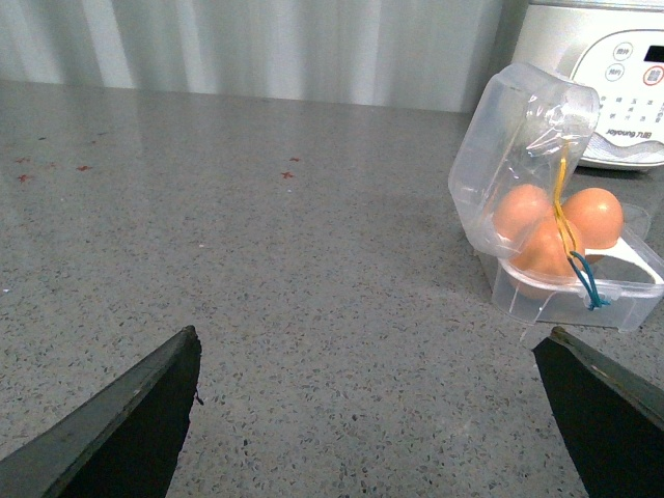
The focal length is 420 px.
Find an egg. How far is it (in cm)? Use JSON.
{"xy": [593, 210], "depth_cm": 27.3}
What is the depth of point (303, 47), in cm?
69.5
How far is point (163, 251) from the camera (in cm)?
30.2
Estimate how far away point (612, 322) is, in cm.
25.0
